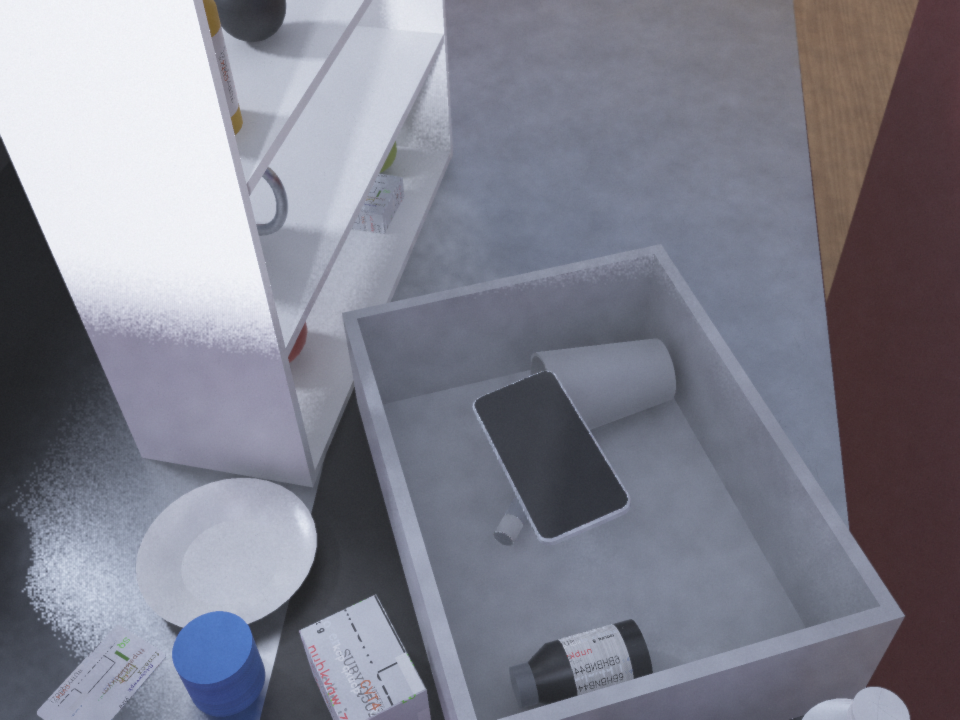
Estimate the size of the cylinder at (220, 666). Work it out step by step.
Real span ≈ 7.7 cm
Edges: (196, 617), (242, 709)
Span in pixels = sqrt((242 - 196)^2 + (709 - 617)^2) = 103 px
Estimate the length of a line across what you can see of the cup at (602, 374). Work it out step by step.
Real span ≈ 6.8 cm
Edges: (599, 345), (608, 422)
Span in pixels = sqrt((608 - 599)^2 + (422 - 345)^2) = 78 px
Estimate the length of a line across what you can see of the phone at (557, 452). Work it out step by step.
Real span ≈ 7.7 cm
Edges: (507, 478), (592, 435)
Span in pixels = sqrt((592 - 507)^2 + (478 - 435)^2) = 95 px
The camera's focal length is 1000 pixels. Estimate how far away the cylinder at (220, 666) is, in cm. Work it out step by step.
Depth = focal length * real span / span in pixels = 1000 * 7.7 / 103 = 74.8 cm
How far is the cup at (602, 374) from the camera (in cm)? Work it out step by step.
Depth = focal length * real span / span in pixels = 1000 * 6.8 / 78 = 87.2 cm
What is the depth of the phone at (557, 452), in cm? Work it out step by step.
Depth = focal length * real span / span in pixels = 1000 * 7.7 / 95 = 81.1 cm
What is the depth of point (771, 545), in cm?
80.8
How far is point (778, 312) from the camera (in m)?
1.03
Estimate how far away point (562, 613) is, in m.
0.80
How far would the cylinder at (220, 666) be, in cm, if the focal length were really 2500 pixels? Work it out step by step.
Depth = focal length * real span / span in pixels = 2500 * 7.7 / 103 = 186.9 cm
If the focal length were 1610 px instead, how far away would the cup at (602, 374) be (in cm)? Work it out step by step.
Depth = focal length * real span / span in pixels = 1610 * 6.8 / 78 = 140.4 cm
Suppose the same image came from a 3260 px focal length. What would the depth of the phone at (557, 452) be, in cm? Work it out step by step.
Depth = focal length * real span / span in pixels = 3260 * 7.7 / 95 = 264.2 cm
